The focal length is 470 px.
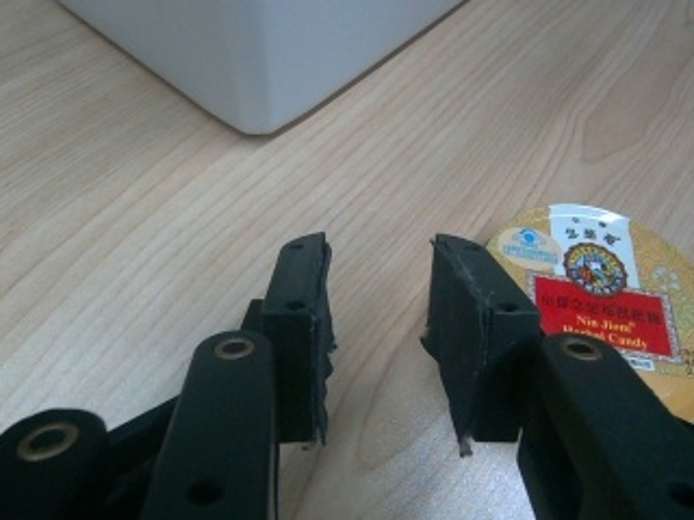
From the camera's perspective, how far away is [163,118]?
0.609 feet

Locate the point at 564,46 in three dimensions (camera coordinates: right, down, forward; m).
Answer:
(0.104, -0.102, 0.226)

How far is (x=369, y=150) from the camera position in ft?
0.606

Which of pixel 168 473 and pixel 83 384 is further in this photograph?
pixel 83 384

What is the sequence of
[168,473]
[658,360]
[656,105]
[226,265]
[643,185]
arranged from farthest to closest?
1. [656,105]
2. [643,185]
3. [226,265]
4. [658,360]
5. [168,473]

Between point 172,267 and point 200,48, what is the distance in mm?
73

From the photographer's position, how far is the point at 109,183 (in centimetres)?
16.8

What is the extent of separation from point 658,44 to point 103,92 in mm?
259

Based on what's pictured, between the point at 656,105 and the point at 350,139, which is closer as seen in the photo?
the point at 350,139

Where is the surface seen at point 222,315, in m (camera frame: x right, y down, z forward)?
(-0.039, 0.017, 0.146)

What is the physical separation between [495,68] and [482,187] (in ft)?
0.233

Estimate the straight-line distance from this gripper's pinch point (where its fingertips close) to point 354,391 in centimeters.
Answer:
4.0

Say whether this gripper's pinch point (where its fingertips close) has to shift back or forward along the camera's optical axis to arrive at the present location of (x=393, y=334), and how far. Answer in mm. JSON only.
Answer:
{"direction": "forward", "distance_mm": 34}

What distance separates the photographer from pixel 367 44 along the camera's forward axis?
0.184 meters

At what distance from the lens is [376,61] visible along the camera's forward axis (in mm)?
199

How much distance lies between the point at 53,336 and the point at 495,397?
127 mm

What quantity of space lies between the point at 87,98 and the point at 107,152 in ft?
0.106

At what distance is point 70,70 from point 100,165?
58mm

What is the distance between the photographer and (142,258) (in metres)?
0.154

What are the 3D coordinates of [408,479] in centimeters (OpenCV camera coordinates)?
(1.6, 5.9, 12.6)

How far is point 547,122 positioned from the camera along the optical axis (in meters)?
0.198

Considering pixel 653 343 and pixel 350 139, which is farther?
pixel 350 139

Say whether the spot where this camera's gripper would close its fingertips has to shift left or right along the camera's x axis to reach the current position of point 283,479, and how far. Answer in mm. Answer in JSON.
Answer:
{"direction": "left", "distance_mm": 24}

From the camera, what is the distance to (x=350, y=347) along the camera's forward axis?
14.4 centimetres

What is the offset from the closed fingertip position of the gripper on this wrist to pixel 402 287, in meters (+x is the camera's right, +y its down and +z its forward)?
(0.011, 0.002, 0.043)

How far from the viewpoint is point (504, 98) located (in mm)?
204

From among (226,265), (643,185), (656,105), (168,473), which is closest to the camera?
(168,473)
